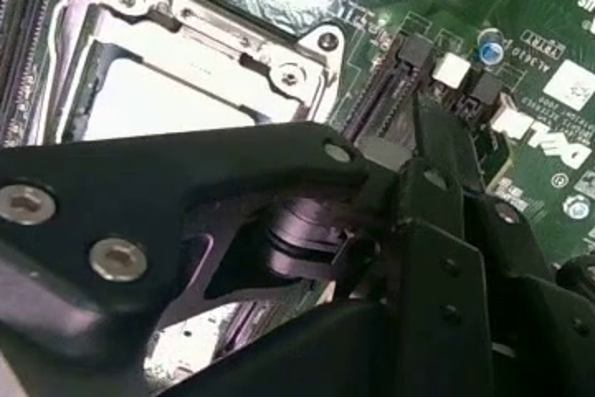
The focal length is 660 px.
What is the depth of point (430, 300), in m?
0.09
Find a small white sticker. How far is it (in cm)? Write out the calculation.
Location: (574, 85)
Opposite edges: (553, 74), (591, 95)
Size in pixels = √((591 - 553)² + (95 - 74)²) = 43 px
True size ≈ 1.3 cm
Distance = focal length × true size / size in pixels = 660 × 1.3 / 43 = 20.0 cm
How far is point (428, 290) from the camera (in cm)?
8.9
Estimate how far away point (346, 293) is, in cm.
11.5
